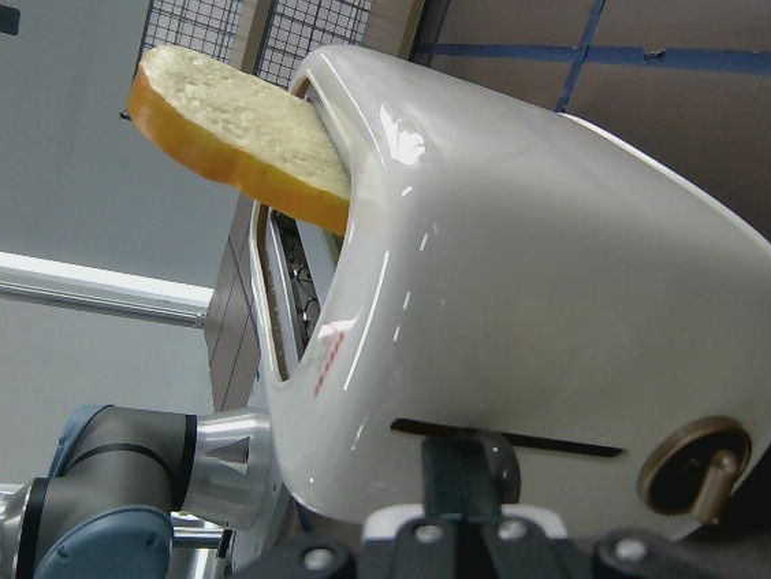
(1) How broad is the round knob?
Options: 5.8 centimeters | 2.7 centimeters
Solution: 2.7 centimeters
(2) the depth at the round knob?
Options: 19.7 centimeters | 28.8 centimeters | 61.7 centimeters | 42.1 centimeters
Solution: 19.7 centimeters
